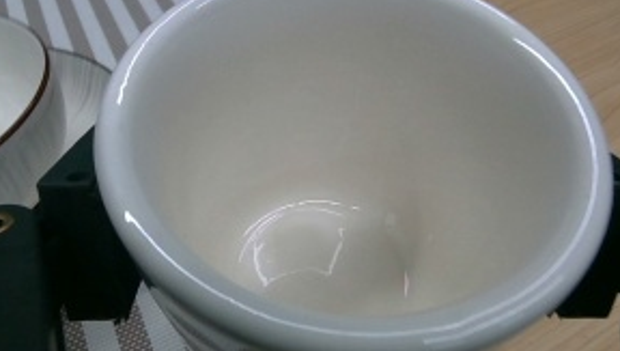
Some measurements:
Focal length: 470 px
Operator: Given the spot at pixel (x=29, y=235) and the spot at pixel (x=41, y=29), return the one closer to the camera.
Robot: The spot at pixel (x=29, y=235), by the look of it.
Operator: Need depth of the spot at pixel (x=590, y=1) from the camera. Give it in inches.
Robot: About 14.5 inches.
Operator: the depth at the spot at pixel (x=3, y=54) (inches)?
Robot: 7.6 inches, roughly.
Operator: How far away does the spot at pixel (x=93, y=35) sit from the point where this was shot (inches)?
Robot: Roughly 12.1 inches.
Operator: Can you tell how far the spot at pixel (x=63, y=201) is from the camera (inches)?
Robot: Its depth is about 2.8 inches.
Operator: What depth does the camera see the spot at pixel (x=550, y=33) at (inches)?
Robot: Roughly 13.2 inches from the viewpoint.
